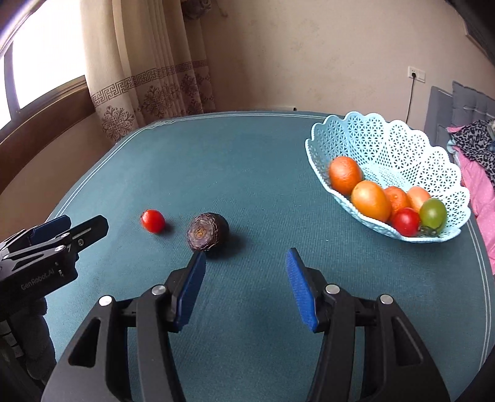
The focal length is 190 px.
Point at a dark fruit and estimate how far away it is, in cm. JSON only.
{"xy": [207, 231], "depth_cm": 16.3}
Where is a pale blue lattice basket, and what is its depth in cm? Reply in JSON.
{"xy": [387, 145], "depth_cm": 22.1}
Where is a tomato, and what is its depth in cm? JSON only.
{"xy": [152, 220], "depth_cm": 18.7}
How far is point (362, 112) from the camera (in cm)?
108.8
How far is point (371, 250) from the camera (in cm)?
15.0
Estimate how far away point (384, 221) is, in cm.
13.8
